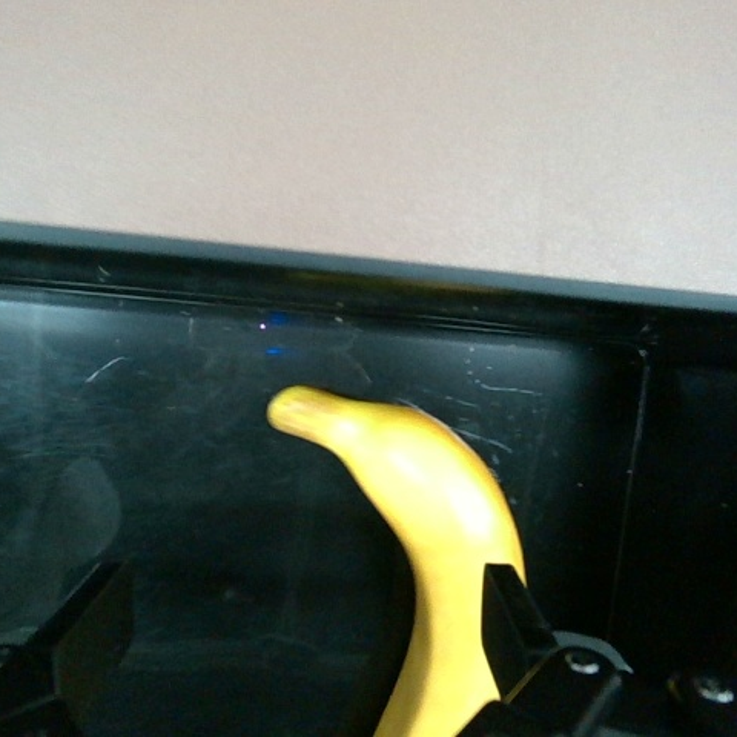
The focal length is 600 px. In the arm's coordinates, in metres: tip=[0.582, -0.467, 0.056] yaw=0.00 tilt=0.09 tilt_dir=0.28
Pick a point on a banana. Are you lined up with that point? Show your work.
Banana: pixel (439, 492)
Going straight down, the gripper lands at: (303, 530)
Error right in the picture ≈ 0.045 m
Error up in the picture ≈ 0.021 m
Picture right, in the arm's axes = (cos(yaw), sin(yaw)) = (cos(0.00), sin(0.00)) = (1.000, 0.000)
Picture up, in the arm's axes = (-sin(yaw), cos(yaw)) = (0.000, 1.000)
Move = error right * picture right + error up * picture up = 0.045 * (1.000, 0.000) + 0.021 * (0.000, 1.000) = (0.045, 0.021) m
New position = tip + move = (0.582, -0.467) + (0.045, 0.021) = (0.627, -0.446) m
Distance to move = sqrt(0.045^2 + 0.021^2) = 0.050 m
Lined up (within 0.02 m)? 0.050 >= 0.02, so no
